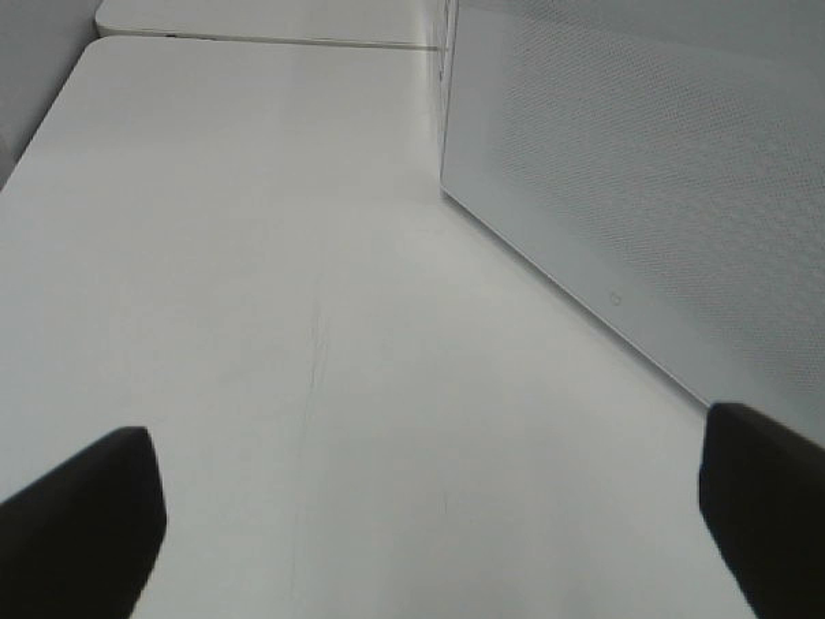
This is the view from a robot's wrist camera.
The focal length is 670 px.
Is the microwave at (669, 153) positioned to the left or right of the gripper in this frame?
Right.

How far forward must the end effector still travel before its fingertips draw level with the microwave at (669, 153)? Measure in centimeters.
24.9 cm.

